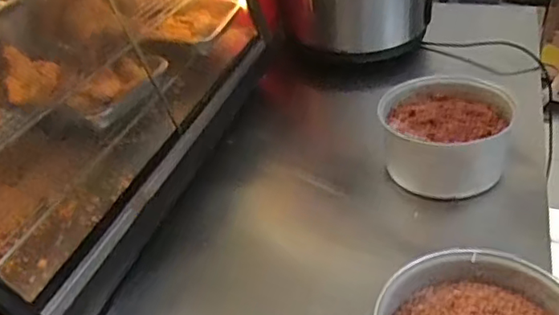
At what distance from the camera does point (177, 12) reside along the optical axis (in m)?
1.211

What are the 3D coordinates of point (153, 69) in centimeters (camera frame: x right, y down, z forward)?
(-21.2, -14.9, 99.5)

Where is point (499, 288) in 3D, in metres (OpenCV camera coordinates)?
(0.275, 0.163, 0.705)

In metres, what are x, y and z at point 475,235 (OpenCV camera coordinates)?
(0.374, 0.148, 1.081)

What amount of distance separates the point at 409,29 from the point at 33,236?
3.315ft

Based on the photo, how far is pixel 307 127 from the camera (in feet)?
5.169

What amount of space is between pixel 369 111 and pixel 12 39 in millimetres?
885

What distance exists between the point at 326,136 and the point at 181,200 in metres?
0.430

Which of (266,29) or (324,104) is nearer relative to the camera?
(266,29)

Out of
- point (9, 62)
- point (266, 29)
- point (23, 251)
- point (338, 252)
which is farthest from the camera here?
point (338, 252)

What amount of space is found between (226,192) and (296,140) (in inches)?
9.45

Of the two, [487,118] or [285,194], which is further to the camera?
[285,194]

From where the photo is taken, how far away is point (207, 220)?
155.4 cm

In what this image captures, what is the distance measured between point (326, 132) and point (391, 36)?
1.041 ft

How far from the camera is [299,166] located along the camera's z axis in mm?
1643

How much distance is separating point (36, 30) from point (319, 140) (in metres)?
0.822

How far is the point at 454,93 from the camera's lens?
1.073m

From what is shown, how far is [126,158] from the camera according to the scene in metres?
0.959

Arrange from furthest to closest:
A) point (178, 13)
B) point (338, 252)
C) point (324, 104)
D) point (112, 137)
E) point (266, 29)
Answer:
1. point (338, 252)
2. point (324, 104)
3. point (266, 29)
4. point (178, 13)
5. point (112, 137)

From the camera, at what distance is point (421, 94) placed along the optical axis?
1.065 meters

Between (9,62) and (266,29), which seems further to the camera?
(266,29)

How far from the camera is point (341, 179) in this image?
168.0 centimetres

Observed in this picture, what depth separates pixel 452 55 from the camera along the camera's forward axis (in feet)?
4.817
